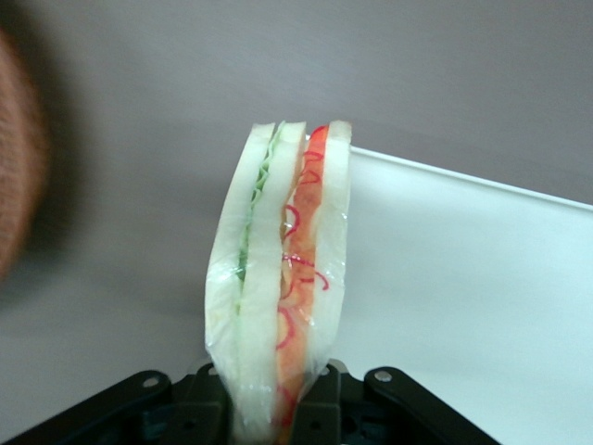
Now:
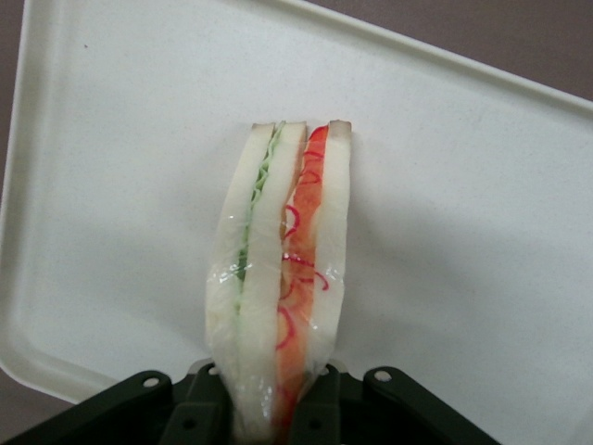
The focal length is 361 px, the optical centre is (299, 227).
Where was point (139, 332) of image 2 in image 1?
hidden
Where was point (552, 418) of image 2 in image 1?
out of view
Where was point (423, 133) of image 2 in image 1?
[524, 239]
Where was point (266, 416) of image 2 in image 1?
moved
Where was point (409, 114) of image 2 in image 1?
[514, 227]
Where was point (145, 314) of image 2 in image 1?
hidden
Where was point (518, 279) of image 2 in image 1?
out of view
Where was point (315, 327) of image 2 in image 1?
moved
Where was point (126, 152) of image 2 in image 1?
hidden
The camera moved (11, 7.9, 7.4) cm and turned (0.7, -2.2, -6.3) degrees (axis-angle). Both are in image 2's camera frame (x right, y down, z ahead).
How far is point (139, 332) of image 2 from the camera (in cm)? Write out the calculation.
In image 1: hidden, so can't triangulate
Estimated depth ≈ 22.8 cm
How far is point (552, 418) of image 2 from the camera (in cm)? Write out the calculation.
In image 1: out of view, so can't triangulate
Estimated depth ≈ 21.0 cm
